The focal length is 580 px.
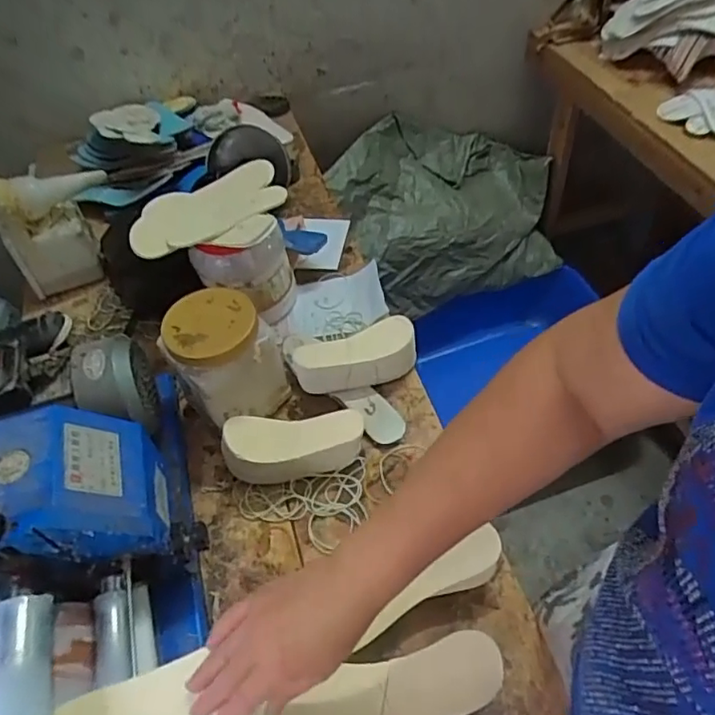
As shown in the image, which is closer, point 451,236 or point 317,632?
point 317,632

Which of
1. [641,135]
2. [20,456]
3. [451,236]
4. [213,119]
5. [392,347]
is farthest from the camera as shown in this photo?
[451,236]

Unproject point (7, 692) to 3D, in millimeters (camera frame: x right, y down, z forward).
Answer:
(-283, 271, 467)

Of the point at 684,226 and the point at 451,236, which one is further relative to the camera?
the point at 684,226

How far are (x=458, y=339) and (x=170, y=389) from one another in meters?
1.019

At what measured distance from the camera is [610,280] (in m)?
1.762

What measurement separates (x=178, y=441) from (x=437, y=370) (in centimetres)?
104.2

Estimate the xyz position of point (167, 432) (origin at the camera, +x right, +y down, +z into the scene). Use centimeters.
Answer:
(-25.8, 10.2, 78.6)

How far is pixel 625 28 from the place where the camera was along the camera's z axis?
49.42 inches

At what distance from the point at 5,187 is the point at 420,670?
35.27 inches

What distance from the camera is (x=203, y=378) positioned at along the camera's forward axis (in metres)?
0.705

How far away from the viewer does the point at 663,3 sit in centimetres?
120.5

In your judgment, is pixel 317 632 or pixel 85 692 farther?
pixel 85 692

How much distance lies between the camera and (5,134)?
1296 mm

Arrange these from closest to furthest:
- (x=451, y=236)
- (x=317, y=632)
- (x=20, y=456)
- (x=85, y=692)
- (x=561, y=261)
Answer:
1. (x=317, y=632)
2. (x=85, y=692)
3. (x=20, y=456)
4. (x=451, y=236)
5. (x=561, y=261)

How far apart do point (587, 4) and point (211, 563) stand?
150.0 centimetres

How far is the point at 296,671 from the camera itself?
15.86 inches

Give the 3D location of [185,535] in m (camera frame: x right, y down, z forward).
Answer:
(-0.182, 0.188, 0.613)

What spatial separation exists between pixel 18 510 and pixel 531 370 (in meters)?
0.458

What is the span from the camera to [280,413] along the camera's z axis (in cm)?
82.9

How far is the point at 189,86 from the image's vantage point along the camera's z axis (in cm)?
132.2

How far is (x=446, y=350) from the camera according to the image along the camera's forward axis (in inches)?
66.59

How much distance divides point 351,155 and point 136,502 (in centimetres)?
104.5
